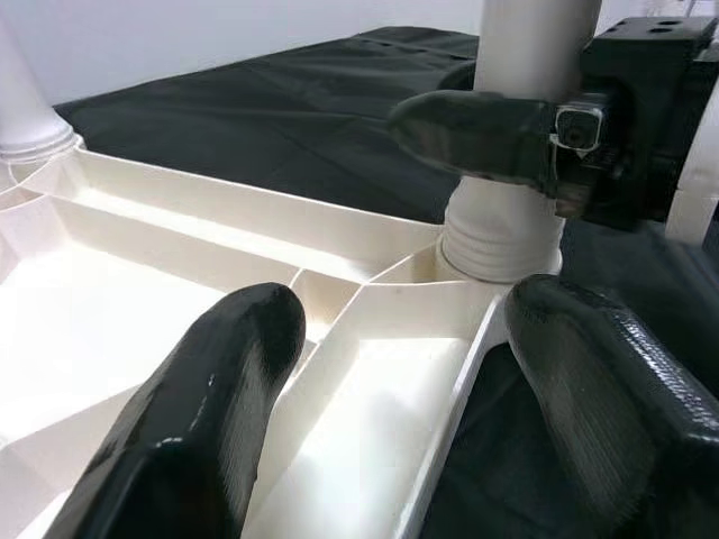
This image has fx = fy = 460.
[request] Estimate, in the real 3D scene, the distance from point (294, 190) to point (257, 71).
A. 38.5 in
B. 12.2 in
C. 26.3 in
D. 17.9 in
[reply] B.
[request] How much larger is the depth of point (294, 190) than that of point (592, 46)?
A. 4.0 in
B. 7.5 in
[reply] B.
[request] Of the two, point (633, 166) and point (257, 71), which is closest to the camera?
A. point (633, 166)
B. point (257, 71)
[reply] A.
